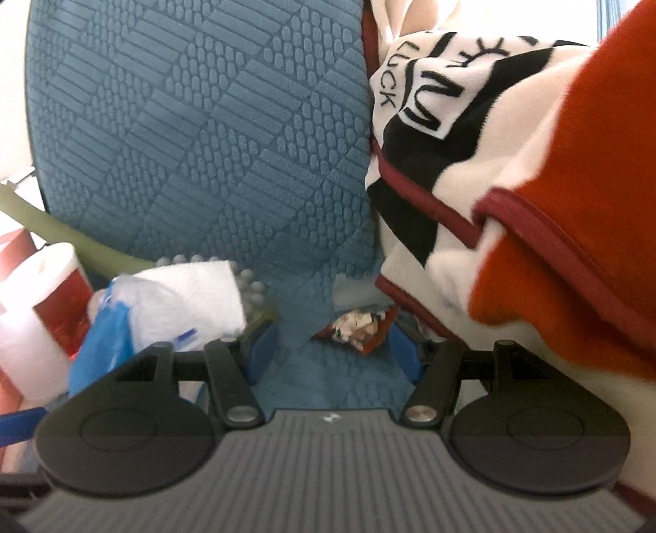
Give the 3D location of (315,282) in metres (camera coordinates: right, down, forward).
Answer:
(-0.017, 0.026, 0.296)

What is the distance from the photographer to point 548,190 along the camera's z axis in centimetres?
7.6

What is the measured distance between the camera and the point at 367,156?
0.257m

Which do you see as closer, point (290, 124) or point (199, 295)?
point (199, 295)

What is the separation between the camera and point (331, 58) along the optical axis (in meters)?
0.211

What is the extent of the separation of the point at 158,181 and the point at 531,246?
0.927 ft

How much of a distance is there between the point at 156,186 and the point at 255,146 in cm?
10.3

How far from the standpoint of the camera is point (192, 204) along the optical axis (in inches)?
10.12

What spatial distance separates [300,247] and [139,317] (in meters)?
0.180

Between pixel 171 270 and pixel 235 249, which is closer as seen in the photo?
pixel 171 270

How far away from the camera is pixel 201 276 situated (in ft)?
0.619

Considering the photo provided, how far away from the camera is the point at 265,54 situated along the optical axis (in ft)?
0.673

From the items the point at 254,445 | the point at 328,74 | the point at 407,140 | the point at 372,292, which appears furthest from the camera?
the point at 372,292

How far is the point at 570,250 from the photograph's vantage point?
0.067 meters

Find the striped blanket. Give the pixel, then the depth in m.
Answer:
(513, 172), 0.091 m

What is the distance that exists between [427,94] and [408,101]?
19mm

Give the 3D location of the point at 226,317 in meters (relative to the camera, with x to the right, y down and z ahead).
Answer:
(-0.065, 0.038, 0.175)

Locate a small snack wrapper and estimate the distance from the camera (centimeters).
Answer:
[357, 326], 21.7 centimeters

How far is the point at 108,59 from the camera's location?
0.572 ft
